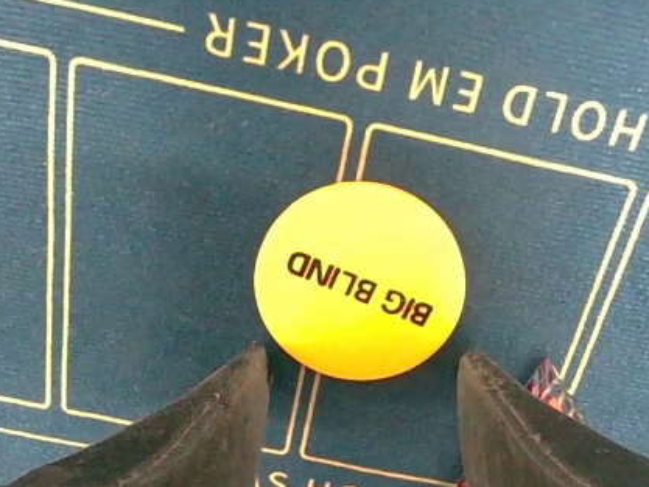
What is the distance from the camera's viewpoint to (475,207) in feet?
0.44

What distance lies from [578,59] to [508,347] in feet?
0.22

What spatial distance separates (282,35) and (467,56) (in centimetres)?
3.8

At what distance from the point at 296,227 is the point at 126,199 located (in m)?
0.04

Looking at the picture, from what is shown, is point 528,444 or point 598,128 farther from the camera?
point 598,128

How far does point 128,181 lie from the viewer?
0.14 m

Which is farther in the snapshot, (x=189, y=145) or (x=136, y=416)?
(x=136, y=416)

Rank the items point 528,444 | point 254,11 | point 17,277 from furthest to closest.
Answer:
point 17,277
point 254,11
point 528,444

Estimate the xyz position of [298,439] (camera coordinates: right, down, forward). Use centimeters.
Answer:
(-0.7, 5.1, 15.8)

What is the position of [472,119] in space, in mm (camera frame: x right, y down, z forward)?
(31, -26, 128)

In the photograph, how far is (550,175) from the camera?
130 mm

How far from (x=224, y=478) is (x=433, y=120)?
0.266ft

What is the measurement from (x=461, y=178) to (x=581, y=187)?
26 mm

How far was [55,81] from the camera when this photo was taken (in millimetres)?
134

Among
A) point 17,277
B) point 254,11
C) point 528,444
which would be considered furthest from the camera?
point 17,277

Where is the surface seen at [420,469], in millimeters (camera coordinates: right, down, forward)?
(26, 60, 157)

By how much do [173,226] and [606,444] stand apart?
100 mm

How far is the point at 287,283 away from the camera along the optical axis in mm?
138

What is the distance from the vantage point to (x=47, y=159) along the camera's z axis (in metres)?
0.14

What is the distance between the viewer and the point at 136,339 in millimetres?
152

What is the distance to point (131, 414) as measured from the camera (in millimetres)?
160

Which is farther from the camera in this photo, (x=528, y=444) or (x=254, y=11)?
(x=254, y=11)

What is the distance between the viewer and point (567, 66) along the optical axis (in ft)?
0.40
